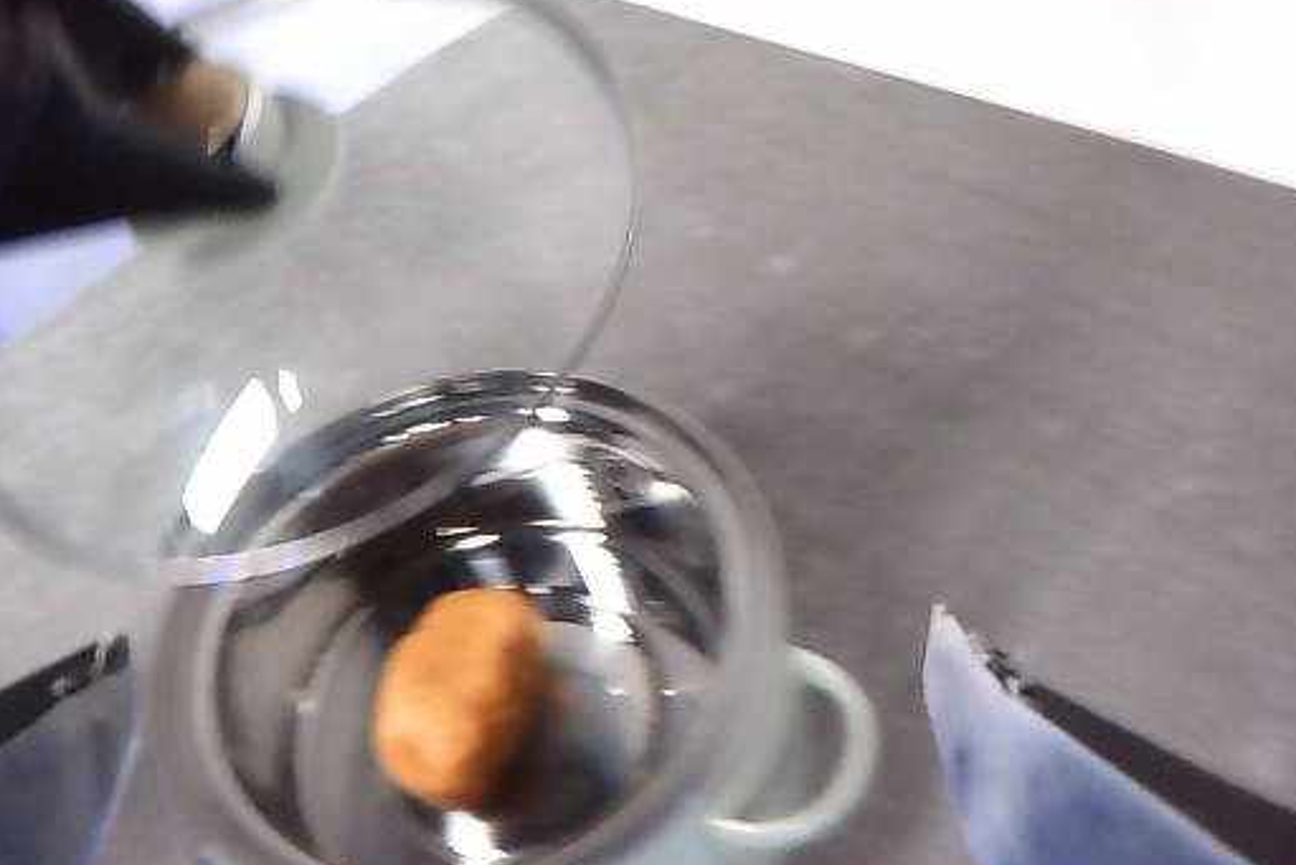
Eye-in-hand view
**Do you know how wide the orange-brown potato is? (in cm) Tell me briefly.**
Approximately 6.1cm.

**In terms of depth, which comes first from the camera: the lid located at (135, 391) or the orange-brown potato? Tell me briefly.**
The orange-brown potato is closer to the camera.

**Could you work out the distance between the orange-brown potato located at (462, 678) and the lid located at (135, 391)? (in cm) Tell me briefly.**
~42.5cm

